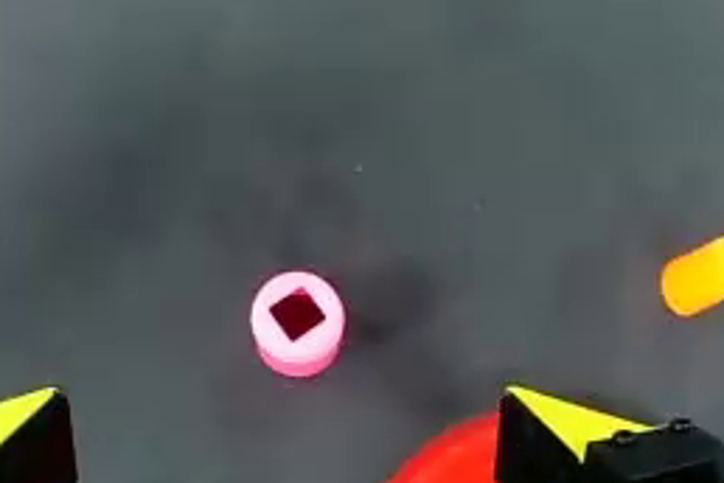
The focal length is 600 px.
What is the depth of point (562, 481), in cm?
7.4
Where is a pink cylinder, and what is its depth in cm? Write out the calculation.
Position in the image: (298, 327)
Opposite edges: (251, 324), (346, 324)
Size in the image = 346 − 251 = 95 px
Real size ≈ 3.6 cm
Depth = focal length × real size ÷ size in the image = 600 × 3.6 ÷ 95 = 22.7 cm
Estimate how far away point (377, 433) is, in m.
0.253
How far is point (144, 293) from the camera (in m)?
0.280
